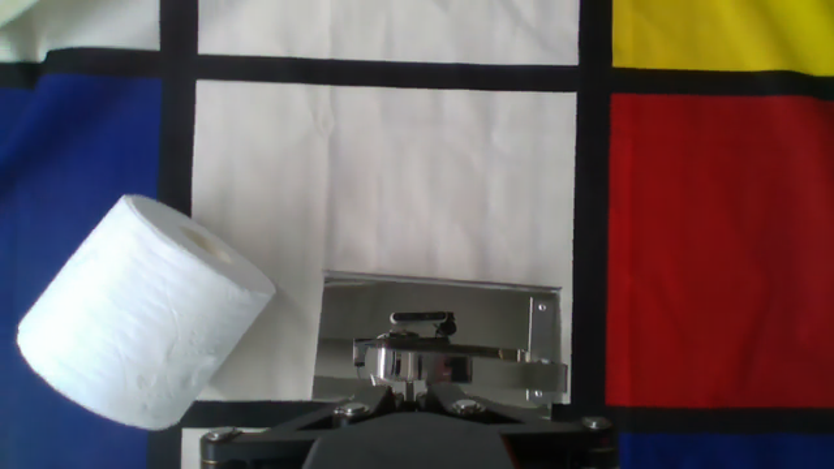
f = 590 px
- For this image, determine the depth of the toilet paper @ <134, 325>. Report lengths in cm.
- 34.1 cm.
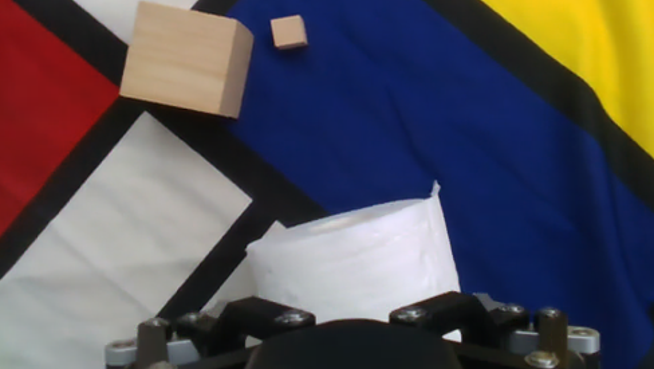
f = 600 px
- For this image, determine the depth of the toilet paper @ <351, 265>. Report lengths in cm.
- 31.1 cm.
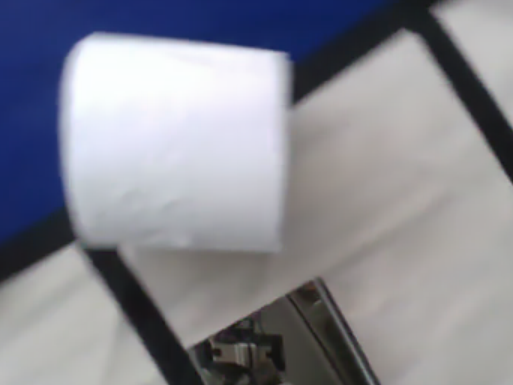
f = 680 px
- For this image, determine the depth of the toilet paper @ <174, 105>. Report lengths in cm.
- 33.7 cm.
